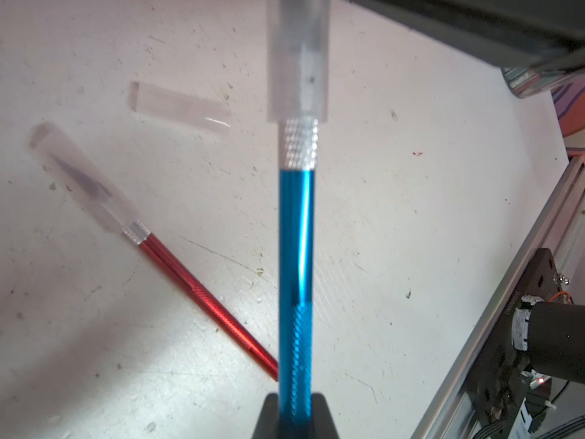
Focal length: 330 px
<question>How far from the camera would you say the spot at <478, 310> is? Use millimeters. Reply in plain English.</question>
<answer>The estimated depth of the spot at <478, 310> from the camera is 288 mm.</answer>
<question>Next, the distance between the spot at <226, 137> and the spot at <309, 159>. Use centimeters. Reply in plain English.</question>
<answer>The real-world distance between the spot at <226, 137> and the spot at <309, 159> is approximately 10.5 cm.</answer>
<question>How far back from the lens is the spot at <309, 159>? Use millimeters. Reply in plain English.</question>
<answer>The z-distance from the camera to the spot at <309, 159> is 69 mm.</answer>
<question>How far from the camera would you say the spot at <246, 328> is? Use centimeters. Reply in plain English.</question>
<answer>The camera sees the spot at <246, 328> at a depth of 16.3 cm.</answer>
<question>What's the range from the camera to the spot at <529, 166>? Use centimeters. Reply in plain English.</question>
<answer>The spot at <529, 166> appears at a camera distance of 37.0 cm.</answer>
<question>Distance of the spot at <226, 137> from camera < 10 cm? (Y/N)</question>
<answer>N</answer>
